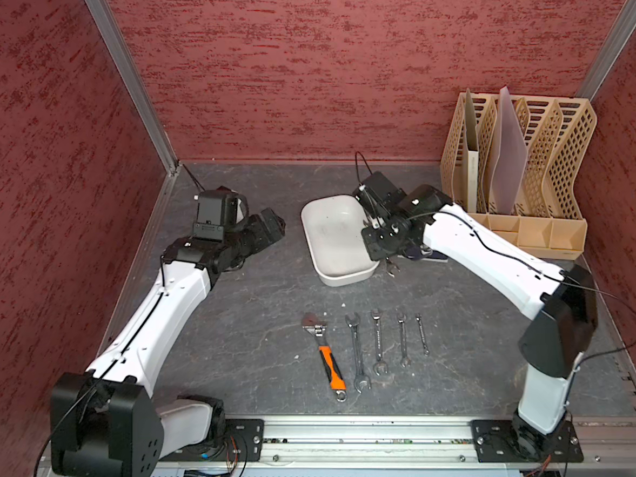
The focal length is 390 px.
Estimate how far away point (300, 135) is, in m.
1.19
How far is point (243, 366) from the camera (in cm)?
84.7
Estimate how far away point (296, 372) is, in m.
0.84
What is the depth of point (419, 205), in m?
0.58
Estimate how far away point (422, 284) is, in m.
0.98
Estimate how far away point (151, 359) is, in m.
0.45
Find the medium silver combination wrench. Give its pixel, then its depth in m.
(380, 368), 0.842 m
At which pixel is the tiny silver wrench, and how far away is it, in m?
(424, 347), 0.875 m
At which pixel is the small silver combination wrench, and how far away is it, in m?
(402, 332), 0.894 m
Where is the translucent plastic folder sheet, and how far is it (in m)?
(509, 169), 1.021 m
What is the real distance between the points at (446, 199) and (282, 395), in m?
0.54
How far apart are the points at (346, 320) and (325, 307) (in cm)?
6.0
